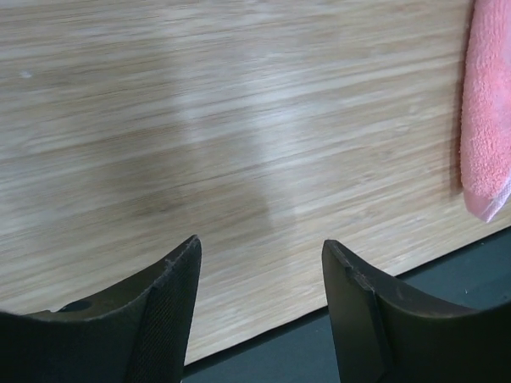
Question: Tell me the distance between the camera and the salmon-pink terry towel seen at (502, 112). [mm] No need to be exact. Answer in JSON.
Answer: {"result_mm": 198}

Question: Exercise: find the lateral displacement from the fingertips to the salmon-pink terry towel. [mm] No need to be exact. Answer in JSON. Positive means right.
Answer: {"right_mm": 143}

